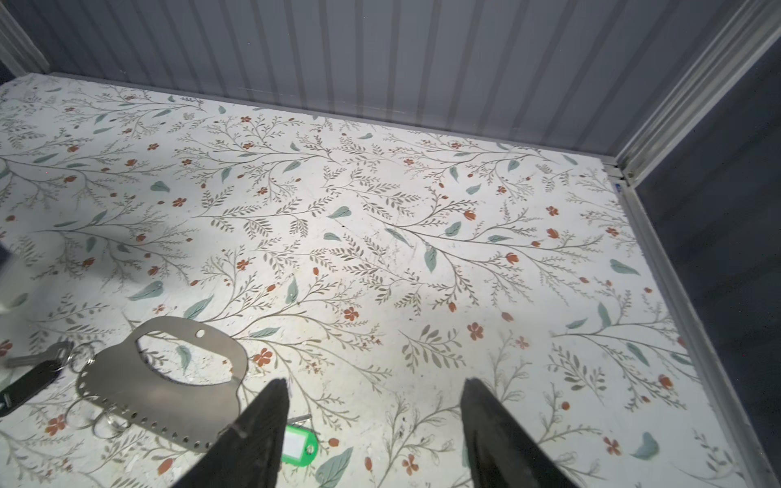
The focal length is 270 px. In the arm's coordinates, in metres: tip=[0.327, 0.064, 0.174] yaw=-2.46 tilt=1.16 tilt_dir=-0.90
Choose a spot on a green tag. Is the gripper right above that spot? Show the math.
Green tag: pixel (299, 444)
Spot straight below the gripper: (367, 444)
Gap right in the image ≈ -0.054 m
Gap up in the image ≈ 0.000 m
Image right, in the arm's axes = (cos(yaw), sin(yaw)) = (cos(-2.46), sin(-2.46)) = (-0.777, -0.630)
Image up, in the arm's axes = (-sin(yaw), cos(yaw)) = (0.630, -0.777)
Move = gap right × image right + gap up × image up = -0.054 × (-0.777, -0.630) + 0.000 × (0.630, -0.777) = (0.042, 0.034) m
Goal = tip + move = (0.327, 0.064) + (0.042, 0.034) = (0.369, 0.098) m
Length of the move = √(0.042² + 0.034²) = 0.054 m
Lined up (within 0.02 m)? 0.054 ≥ 0.02, so no
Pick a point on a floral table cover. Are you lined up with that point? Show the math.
Floral table cover: pixel (400, 261)
Spot straight below the gripper: (367, 444)
Gap right in the image ≈ 0.036 m
Gap up in the image ≈ 0.165 m
Image right, in the arm's axes = (cos(yaw), sin(yaw)) = (cos(-2.46), sin(-2.46)) = (-0.777, -0.630)
Image up, in the arm's axes = (-sin(yaw), cos(yaw)) = (0.630, -0.777)
Move = gap right × image right + gap up × image up = 0.036 × (-0.777, -0.630) + 0.165 × (0.630, -0.777) = (0.076, -0.151) m
Goal = tip + move = (0.327, 0.064) + (0.076, -0.151) = (0.403, -0.087) m
Length of the move = √(0.076² + (-0.151)²) = 0.169 m
Lined up (within 0.02 m)? 0.169 ≥ 0.02, so no
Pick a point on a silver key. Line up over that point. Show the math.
Silver key: pixel (58, 351)
Spot straight below the gripper: (367, 444)
Gap right in the image ≈ -0.289 m
Gap up in the image ≈ 0.068 m
Image right, in the arm's axes = (cos(yaw), sin(yaw)) = (cos(-2.46), sin(-2.46)) = (-0.777, -0.630)
Image up, in the arm's axes = (-sin(yaw), cos(yaw)) = (0.630, -0.777)
Move = gap right × image right + gap up × image up = -0.289 × (-0.777, -0.630) + 0.068 × (0.630, -0.777) = (0.267, 0.129) m
Goal = tip + move = (0.327, 0.064) + (0.267, 0.129) = (0.594, 0.193) m
Length of the move = √(0.267² + 0.129²) = 0.297 m
Lined up already (within 0.02 m)? 0.297 ≥ 0.02, so no
